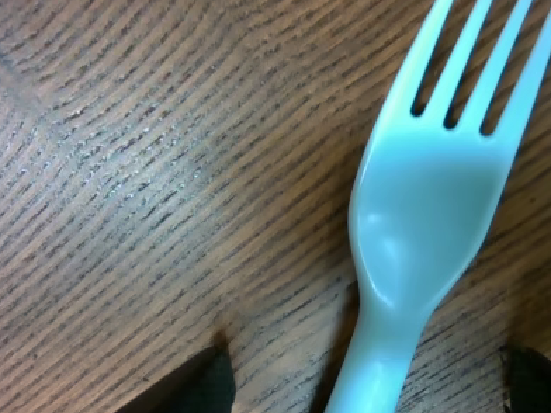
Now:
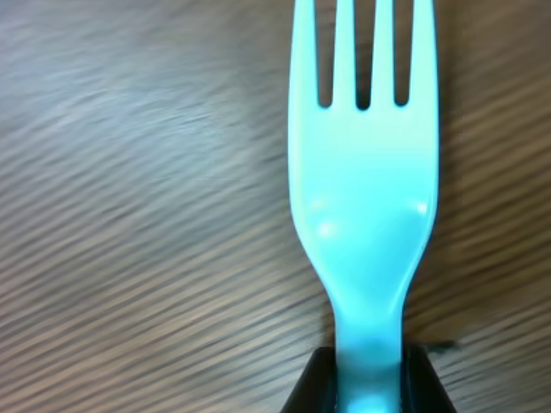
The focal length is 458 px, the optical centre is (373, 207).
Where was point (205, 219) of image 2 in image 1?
[18, 313]
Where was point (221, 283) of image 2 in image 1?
[53, 368]
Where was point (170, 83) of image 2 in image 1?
out of view
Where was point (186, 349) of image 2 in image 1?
out of view
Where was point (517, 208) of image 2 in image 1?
[300, 251]
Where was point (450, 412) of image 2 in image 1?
on the gripper
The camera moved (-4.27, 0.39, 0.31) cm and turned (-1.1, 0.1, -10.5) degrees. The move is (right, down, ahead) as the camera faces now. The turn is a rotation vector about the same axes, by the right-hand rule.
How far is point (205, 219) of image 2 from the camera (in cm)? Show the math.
Same point in image 1: (18, 313)
Lens distortion: too large to triangulate
Estimated depth ≈ 9.0 cm
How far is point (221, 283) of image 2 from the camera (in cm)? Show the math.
Same point in image 1: (53, 368)
Lens distortion: small
Without the rotation = (53, 368) rotated by (1.1, -0.1, 10.5) degrees = (30, 298)
Shift in x = 30 − 221 = -191 px
Pixels from centre = 30 − 373 = -343 px
Depth = (focal length × move right − pixels from centre × move ahead) / shift = (458 × (-4.27) − (-343) × 0.31) / (-191) = (-1955.66 − (-106.33)) / (-191) = -1849.33 / (-191) = 9.7 cm
